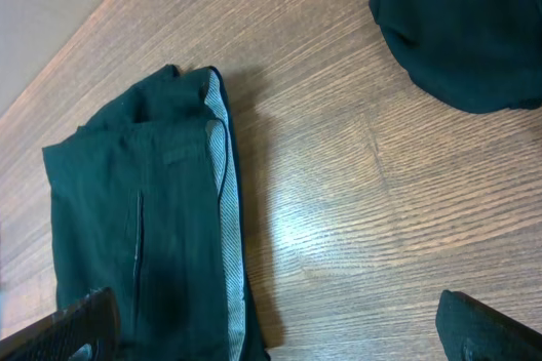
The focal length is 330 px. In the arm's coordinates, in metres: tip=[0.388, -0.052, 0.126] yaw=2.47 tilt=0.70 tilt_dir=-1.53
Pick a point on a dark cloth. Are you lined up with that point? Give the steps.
Dark cloth: pixel (495, 54)
Going straight down, the gripper lands at: (388, 253)
Offset right in the image ≈ 0.061 m
Offset up in the image ≈ 0.108 m
Image right, in the arm's axes = (cos(yaw), sin(yaw)) = (cos(2.47), sin(2.47)) = (-0.783, 0.622)
Image up, in the arm's axes = (-sin(yaw), cos(yaw)) = (-0.622, -0.783)
Move = offset right * image right + offset up * image up = 0.061 * (-0.783, 0.622) + 0.108 * (-0.622, -0.783) = (-0.115, -0.047) m
Goal = tip + move = (0.388, -0.052) + (-0.115, -0.047) = (0.273, -0.099) m
Distance to move = sqrt((-0.115)^2 + (-0.047)^2) = 0.124 m
Lined up (within 0.02 m)? 0.124 >= 0.02, so no
